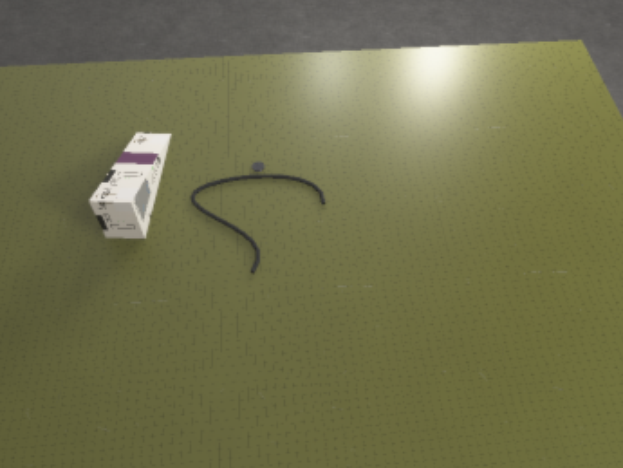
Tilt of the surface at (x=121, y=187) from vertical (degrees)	67 degrees
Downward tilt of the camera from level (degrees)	56 degrees
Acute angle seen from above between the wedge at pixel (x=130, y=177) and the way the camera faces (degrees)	3 degrees
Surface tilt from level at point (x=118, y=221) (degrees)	90 degrees
